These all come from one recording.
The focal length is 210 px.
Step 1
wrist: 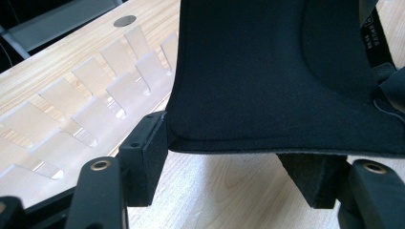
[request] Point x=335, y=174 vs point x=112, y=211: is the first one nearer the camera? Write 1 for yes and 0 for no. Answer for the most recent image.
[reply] 0
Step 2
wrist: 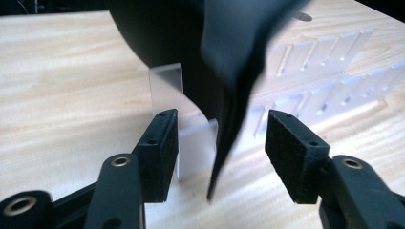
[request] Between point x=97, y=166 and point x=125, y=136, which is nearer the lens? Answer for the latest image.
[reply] point x=97, y=166
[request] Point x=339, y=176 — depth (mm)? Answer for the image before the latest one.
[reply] 79
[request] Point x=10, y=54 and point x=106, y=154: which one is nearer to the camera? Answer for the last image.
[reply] point x=106, y=154
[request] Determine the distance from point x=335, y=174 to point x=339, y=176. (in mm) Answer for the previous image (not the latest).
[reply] 2
